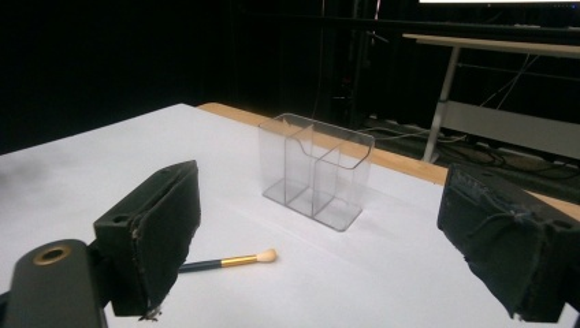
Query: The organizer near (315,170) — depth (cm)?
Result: 32.8
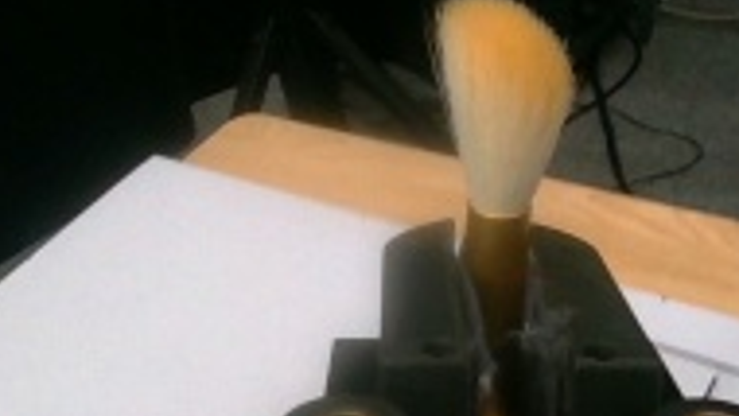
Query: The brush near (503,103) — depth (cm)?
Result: 8.5
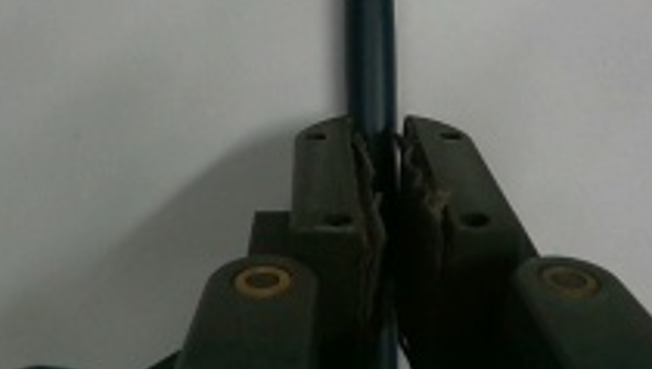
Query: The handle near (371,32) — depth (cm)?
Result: 9.5
